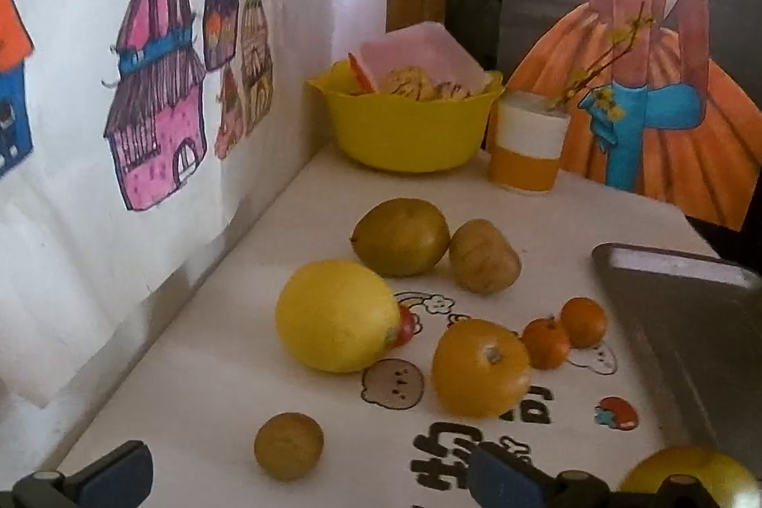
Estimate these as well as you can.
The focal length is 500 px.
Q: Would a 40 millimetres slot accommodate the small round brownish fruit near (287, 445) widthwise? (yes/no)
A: yes
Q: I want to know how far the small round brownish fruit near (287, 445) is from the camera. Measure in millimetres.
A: 190
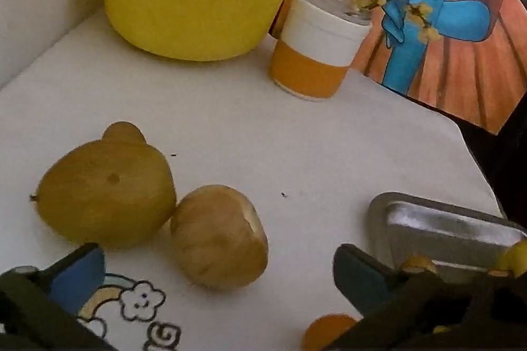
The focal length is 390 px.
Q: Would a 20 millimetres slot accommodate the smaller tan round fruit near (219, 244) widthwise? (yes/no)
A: no
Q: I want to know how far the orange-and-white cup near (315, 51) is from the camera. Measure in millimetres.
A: 352
